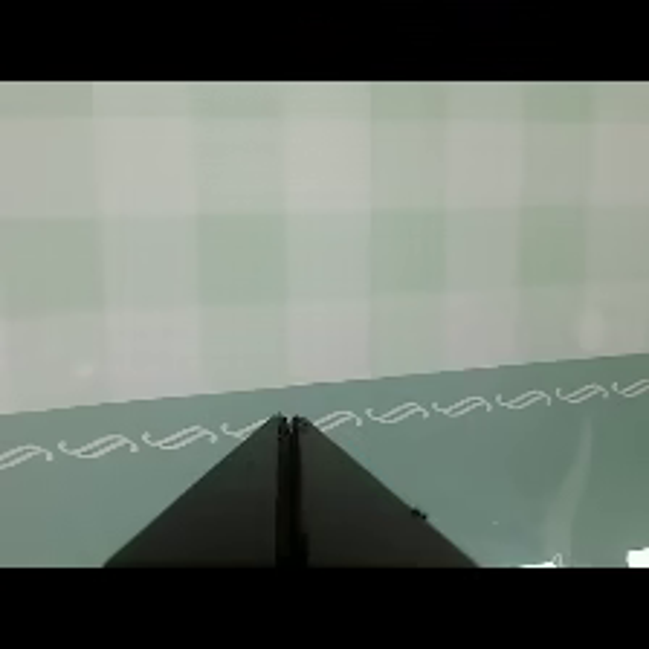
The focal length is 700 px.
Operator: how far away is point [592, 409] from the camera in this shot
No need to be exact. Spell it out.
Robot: Three hundred sixty-eight millimetres
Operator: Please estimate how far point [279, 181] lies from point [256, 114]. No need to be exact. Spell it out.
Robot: Twenty-nine millimetres
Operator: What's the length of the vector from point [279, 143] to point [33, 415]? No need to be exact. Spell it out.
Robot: One hundred fifty-five millimetres
